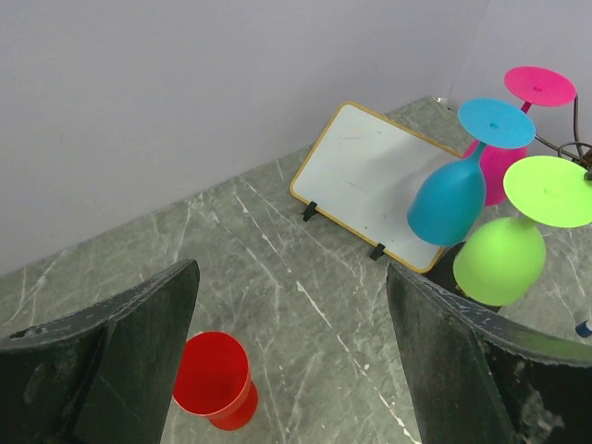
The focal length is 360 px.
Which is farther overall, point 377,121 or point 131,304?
point 377,121

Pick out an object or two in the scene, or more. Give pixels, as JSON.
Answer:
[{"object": "red glass", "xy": [215, 379]}, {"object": "blue glass", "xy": [449, 199]}, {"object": "pink glass", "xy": [539, 85]}]

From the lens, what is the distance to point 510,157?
461 millimetres

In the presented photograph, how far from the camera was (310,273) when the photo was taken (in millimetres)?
632

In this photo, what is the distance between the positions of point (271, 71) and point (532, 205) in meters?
0.475

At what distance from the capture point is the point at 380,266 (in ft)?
2.112

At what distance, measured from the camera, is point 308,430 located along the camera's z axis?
0.489m

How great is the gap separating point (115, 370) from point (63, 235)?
64.5cm

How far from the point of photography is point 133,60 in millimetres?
485

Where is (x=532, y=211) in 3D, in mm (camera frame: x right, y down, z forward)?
(192, -11, 290)

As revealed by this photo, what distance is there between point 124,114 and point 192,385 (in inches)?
15.40

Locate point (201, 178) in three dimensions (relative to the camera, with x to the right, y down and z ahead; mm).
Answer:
(-184, -91, 710)

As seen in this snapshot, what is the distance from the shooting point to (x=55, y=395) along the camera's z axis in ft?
0.224

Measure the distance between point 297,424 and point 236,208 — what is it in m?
0.392

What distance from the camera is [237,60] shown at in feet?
1.874

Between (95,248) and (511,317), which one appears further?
(95,248)

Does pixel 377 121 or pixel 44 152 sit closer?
pixel 44 152

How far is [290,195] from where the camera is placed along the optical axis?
734 mm
